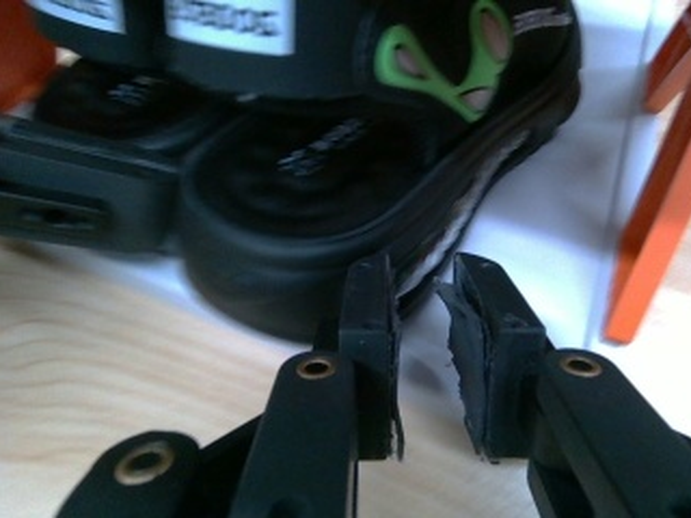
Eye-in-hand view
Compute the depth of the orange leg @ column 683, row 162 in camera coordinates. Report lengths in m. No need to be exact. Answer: Around 0.10 meters.
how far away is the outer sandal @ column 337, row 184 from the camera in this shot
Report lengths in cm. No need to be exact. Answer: I'd estimate 11 centimeters.
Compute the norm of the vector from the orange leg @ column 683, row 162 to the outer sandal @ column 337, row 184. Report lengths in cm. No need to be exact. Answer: About 8 centimeters, straight-line.
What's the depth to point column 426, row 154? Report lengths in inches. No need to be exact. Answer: Roughly 5 inches.
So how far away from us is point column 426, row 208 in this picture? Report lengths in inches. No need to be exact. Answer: Approximately 4 inches.
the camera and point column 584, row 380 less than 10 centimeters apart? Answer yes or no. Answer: yes
